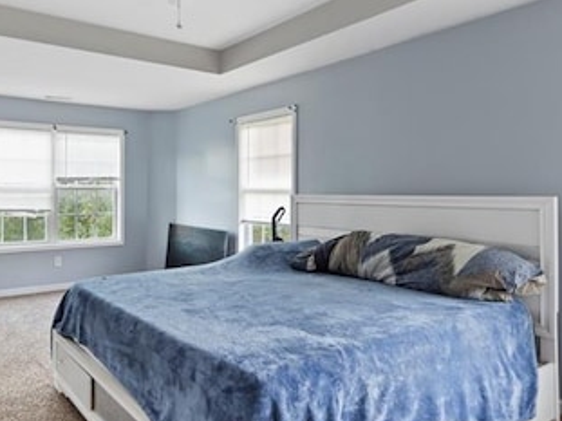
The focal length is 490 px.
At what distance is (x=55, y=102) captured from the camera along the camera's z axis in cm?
553

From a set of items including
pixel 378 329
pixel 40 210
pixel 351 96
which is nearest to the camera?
pixel 378 329

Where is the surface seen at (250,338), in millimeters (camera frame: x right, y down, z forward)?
(-129, 486, 1866)

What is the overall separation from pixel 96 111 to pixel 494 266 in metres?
4.96

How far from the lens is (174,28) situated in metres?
3.85

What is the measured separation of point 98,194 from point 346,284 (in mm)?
4175

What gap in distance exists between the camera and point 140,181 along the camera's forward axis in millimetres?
6441

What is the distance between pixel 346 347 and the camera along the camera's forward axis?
6.02 ft

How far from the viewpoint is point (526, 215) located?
2996mm

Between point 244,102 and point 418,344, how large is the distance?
369 centimetres

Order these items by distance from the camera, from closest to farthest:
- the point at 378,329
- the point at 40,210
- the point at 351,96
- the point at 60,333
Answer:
the point at 378,329
the point at 60,333
the point at 351,96
the point at 40,210

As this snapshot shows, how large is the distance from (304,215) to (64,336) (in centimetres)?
231

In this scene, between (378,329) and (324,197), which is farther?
(324,197)

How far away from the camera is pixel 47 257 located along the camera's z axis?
5.65m

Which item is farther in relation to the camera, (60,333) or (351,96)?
(351,96)

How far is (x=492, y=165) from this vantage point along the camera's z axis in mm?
3319

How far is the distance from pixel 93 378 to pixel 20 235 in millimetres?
3847

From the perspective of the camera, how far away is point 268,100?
491 cm

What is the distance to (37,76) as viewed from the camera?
14.2 feet

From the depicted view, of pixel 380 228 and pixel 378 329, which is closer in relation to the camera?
pixel 378 329

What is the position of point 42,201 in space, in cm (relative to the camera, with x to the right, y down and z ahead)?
(-292, -11, 558)

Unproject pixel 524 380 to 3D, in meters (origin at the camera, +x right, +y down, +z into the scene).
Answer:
(1.14, 0.81, 2.57)

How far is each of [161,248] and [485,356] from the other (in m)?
4.79
